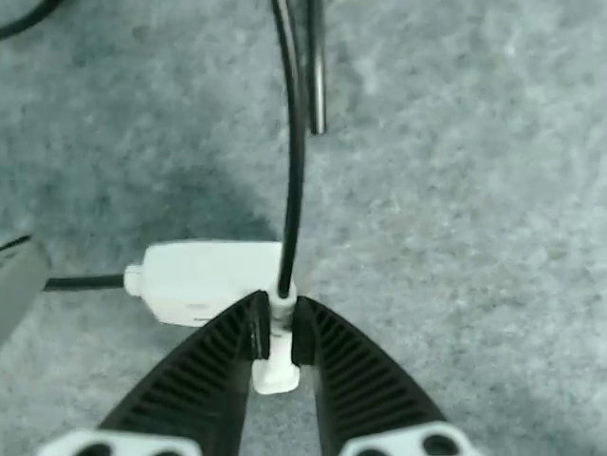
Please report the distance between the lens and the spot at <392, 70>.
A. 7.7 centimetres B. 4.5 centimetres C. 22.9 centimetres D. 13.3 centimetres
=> D
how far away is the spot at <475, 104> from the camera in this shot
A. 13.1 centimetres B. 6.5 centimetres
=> A
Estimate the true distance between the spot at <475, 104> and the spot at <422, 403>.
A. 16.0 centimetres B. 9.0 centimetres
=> B
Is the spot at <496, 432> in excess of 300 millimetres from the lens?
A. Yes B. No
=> B
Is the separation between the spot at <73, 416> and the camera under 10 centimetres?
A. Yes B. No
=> B
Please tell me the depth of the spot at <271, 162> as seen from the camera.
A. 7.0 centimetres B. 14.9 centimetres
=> B
